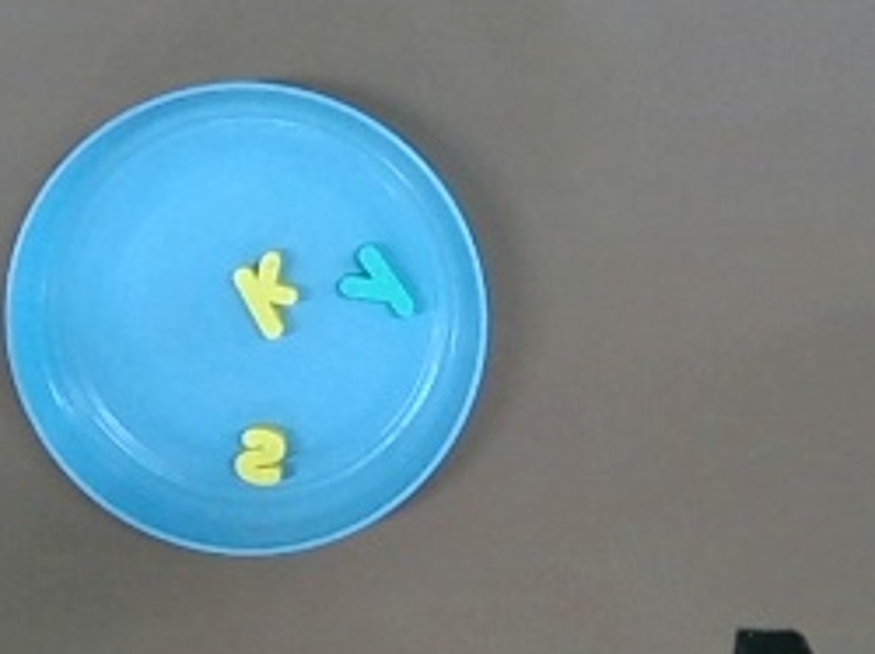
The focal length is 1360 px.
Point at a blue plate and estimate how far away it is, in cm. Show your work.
Pixel: (229, 438)
Edges: (8, 320), (484, 320)
Span in the image = 484 - 8 = 476 px
Physical span ≈ 19.6 cm
Distance from the camera = focal length · physical span / span in the image = 1360 · 19.6 / 476 = 56.0 cm
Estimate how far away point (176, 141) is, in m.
0.565
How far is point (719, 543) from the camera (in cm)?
58.9
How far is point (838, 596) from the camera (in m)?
0.590
